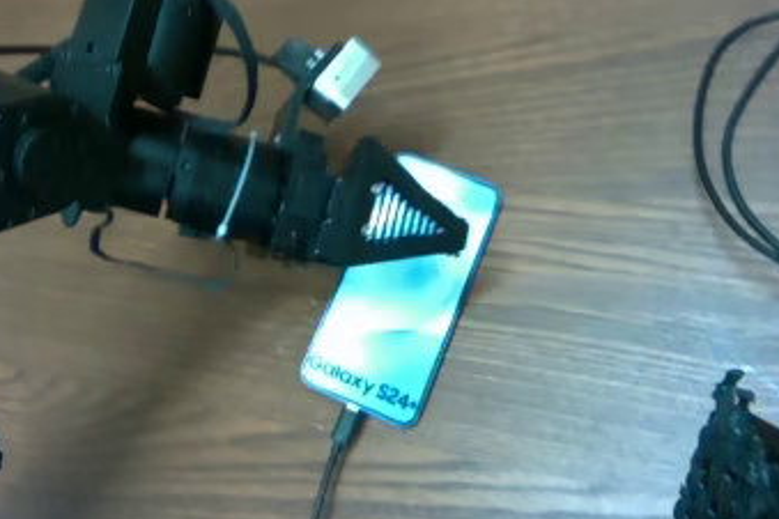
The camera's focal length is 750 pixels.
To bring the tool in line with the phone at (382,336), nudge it right.
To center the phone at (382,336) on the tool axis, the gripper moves 0.03 meters to the right and 0.21 meters down.
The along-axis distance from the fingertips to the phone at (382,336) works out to 0.31 meters.
